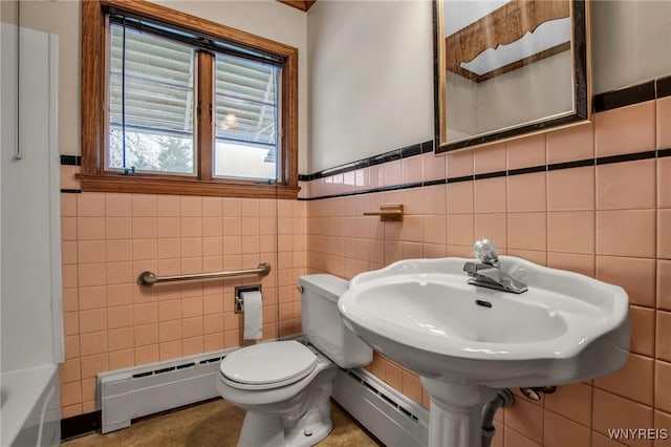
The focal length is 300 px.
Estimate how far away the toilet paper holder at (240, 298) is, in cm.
177.7
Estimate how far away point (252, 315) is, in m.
1.716
